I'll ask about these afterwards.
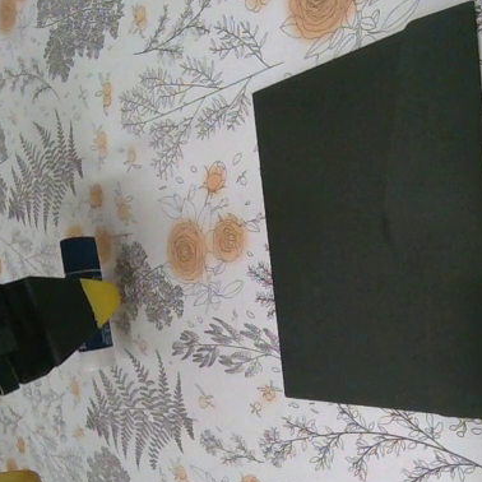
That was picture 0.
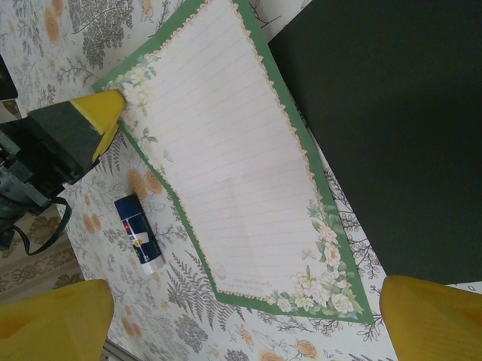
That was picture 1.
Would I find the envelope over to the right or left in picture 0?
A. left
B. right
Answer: B
